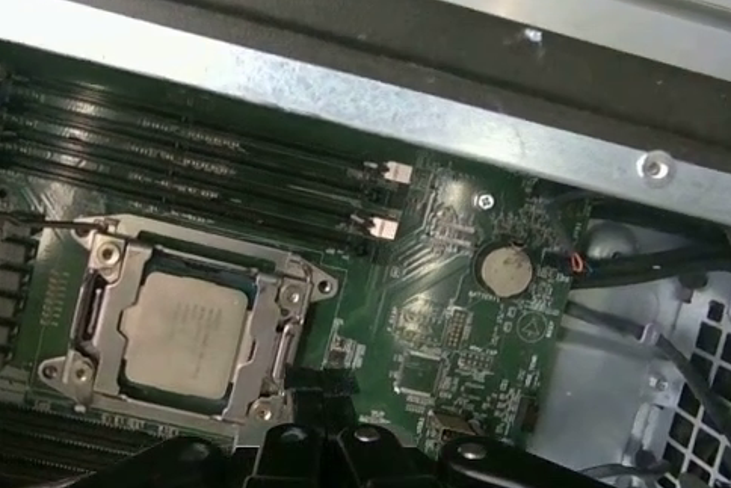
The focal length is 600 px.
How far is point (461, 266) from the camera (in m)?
0.236
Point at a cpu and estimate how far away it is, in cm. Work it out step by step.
Position in the image: (185, 330)
Edge pixels: (121, 320), (238, 349)
Size in the image = sqrt((238 - 121)^2 + (349 - 320)^2) = 121 px
Physical size ≈ 4.5 cm
Depth = focal length * physical size / size in the image = 600 * 4.5 / 121 = 22.3 cm
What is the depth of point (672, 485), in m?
0.242
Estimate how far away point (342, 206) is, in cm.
22.9
